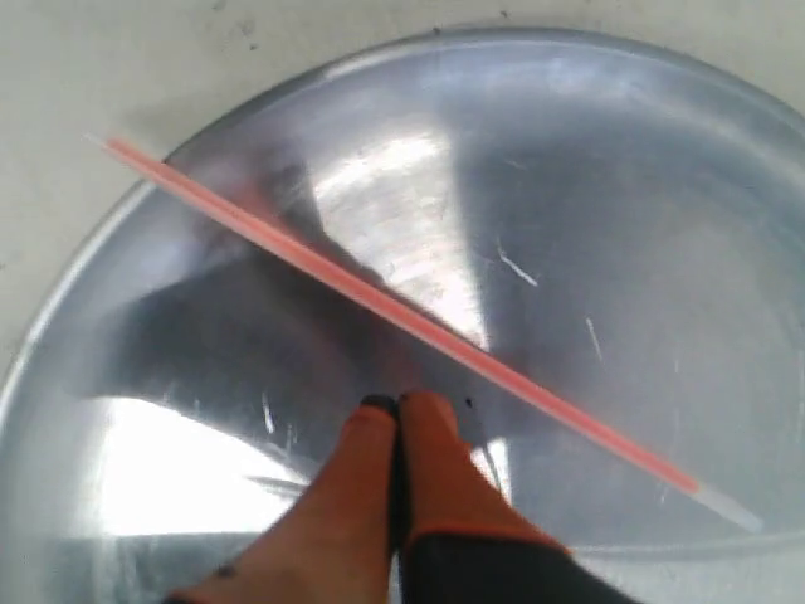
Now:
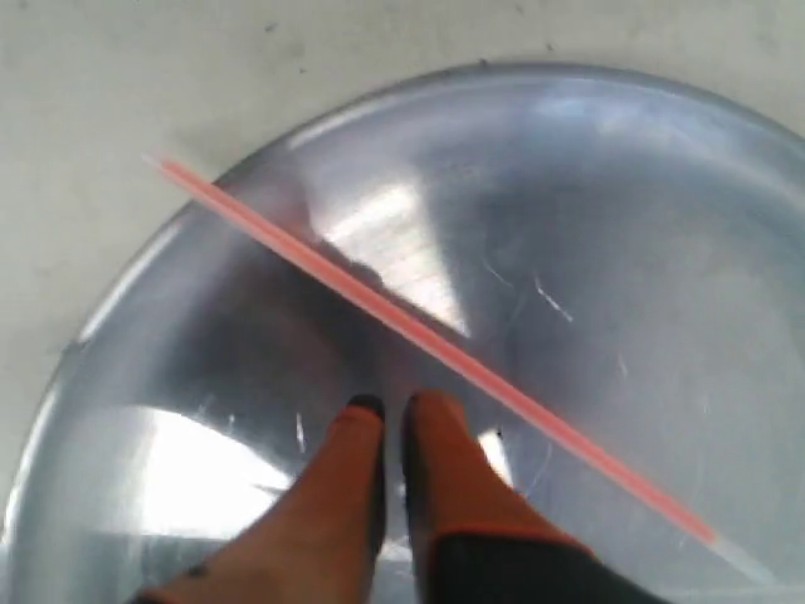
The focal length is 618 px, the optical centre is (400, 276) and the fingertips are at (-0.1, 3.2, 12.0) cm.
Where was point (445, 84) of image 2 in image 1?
[405, 50]
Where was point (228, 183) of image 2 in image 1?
[178, 160]
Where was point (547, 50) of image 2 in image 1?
[502, 17]
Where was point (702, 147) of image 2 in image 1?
[663, 106]
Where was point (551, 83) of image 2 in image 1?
[510, 46]
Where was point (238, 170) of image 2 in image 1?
[188, 147]
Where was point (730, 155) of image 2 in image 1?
[690, 112]
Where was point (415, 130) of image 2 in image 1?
[375, 99]
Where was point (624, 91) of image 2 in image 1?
[583, 51]
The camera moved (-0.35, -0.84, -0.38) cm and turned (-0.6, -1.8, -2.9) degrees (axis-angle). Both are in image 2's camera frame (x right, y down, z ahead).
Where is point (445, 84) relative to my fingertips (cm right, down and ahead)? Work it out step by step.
Same point in image 1: (405, 50)
Lens distortion: small
Without the rotation = (405, 50) rotated by (0.6, 1.8, 2.9) degrees = (436, 43)
Parallax in y = 43 - 84 = -41 px
Pixels from centre = 43 - 276 = -233 px
Depth = (focal length * move down - pixels from centre * move ahead) / parallax = (618 * (-0.84) - (-233) * (-0.38)) / (-41) = (-519.12 - 88.54) / (-41) = -607.66 / (-41) = 14.8 cm
Right of the camera = (x - centre x) * depth / focal length = (445 - 400) * 14.8 / 618 = 1.1 cm
Down from the camera = (y - centre y) * depth / focal length = (84 - 276) * 14.8 / 618 = -4.6 cm
Offset = (right, down, depth) - fingertips = (1.1, -4.6, 14.8) - (-0.1, 3.2, 12.0) = (1.2, -7.8, 2.8) cm
Between the fingers? no
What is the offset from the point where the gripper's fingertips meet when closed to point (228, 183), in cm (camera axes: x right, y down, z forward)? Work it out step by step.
Same point in image 1: (178, 160)
Lens distortion: small
Without the rotation = (178, 160) rotated by (0.6, 1.8, 2.9) degrees = (205, 144)
Parallax in y = 144 - 183 = -39 px
Pixels from centre = 144 - 276 = -132 px
Depth = (focal length * move down - pixels from centre * move ahead) / parallax = (618 * (-0.84) - (-132) * (-0.38)) / (-39) = (-519.12 - 50.16) / (-39) = -569.28 / (-39) = 14.6 cm
Right of the camera = (x - centre x) * depth / focal length = (228 - 400) * 14.6 / 618 = -4.1 cm
Down from the camera = (y - centre y) * depth / focal length = (183 - 276) * 14.6 / 618 = -2.2 cm
Offset = (right, down, depth) - fingertips = (-4.1, -2.2, 14.6) - (-0.1, 3.2, 12.0) = (-4.0, -5.4, 2.6) cm
Between the fingers? no
